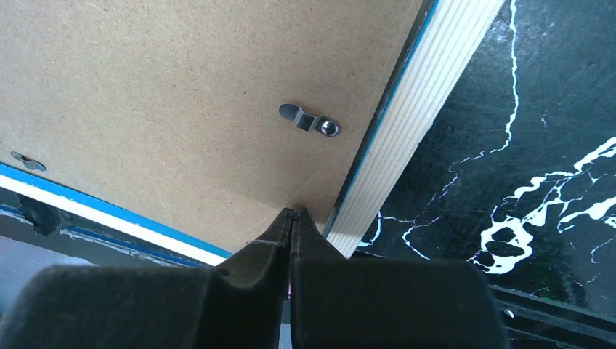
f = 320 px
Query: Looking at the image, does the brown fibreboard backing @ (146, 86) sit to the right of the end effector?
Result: no
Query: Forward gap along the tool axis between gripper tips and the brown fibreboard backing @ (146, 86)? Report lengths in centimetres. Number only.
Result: 2.7
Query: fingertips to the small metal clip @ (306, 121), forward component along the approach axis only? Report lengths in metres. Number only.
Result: 0.008
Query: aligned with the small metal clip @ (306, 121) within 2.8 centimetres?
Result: no
